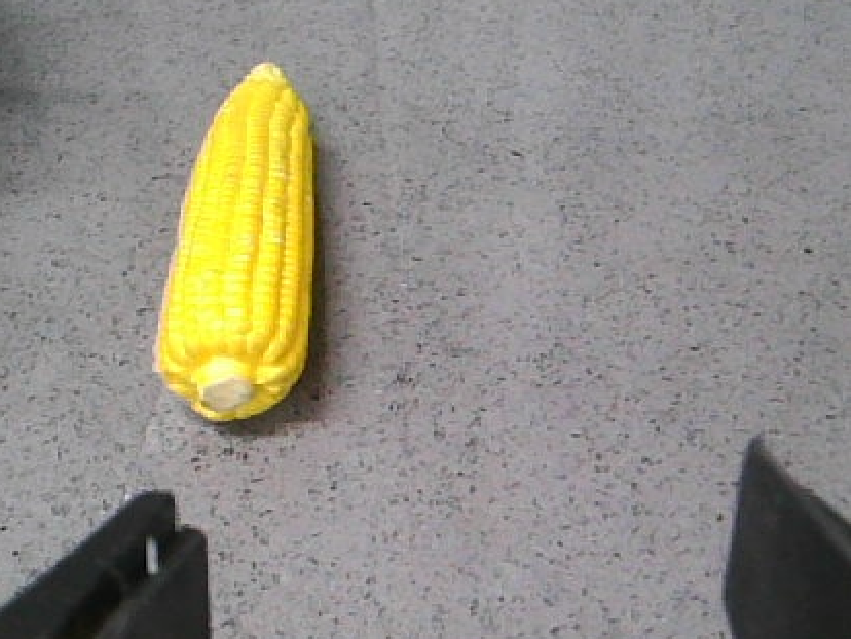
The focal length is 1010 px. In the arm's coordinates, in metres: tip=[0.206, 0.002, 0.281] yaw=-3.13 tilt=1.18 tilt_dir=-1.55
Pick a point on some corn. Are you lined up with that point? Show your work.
Corn: at (245, 243)
Where the gripper would land if it went straight down: below the picture
Gap right in the picture ≈ -0.072 m
Gap up in the picture ≈ 0.189 m
Picture right, in the arm's axes = (cos(yaw), sin(yaw)) = (cos(-3.13), sin(-3.13)) = (-1.000, -0.012)
Picture up, in the arm's axes = (-sin(yaw), cos(yaw)) = (0.012, -1.000)
Move = gap right × picture right + gap up × picture up = -0.072 × (-1.000, -0.012) + 0.189 × (0.012, -1.000) = (0.074, -0.188) m
Goal = tip + move = (0.206, 0.002) + (0.074, -0.188) = (0.280, -0.186) m
Distance to move = √(0.074² + (-0.188)²) = 0.202 m
Lined up (within 0.02 m)? 0.202 ≥ 0.02, so no
